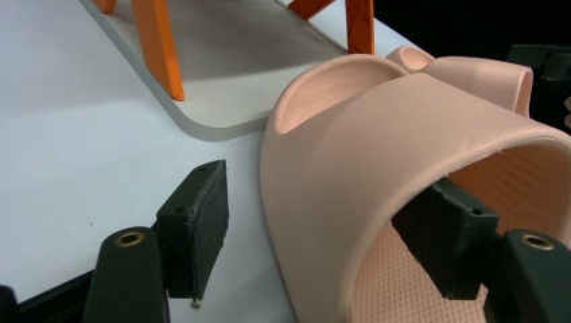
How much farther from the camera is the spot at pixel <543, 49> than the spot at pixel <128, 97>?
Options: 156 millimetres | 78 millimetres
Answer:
156 millimetres
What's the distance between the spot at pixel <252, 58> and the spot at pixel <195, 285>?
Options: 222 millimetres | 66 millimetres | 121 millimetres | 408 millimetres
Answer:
222 millimetres
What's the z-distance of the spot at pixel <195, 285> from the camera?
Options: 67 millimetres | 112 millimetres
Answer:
67 millimetres
